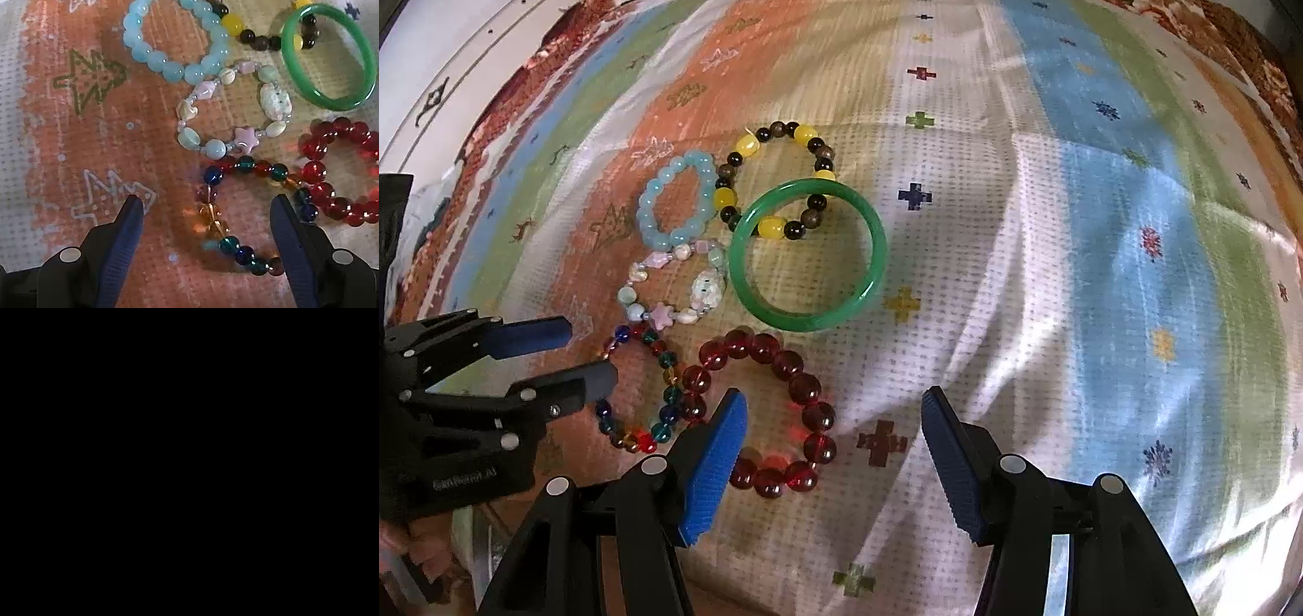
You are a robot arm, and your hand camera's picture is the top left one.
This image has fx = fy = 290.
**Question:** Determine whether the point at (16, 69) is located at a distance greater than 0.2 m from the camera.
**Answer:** no

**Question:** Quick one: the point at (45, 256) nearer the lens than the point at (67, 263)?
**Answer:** no

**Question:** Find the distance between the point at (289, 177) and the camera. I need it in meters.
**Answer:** 0.143 m

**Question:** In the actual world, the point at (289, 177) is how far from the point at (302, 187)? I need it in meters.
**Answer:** 0.009 m

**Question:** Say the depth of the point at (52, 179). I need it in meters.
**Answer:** 0.130 m

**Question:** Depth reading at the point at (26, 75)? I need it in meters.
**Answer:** 0.139 m

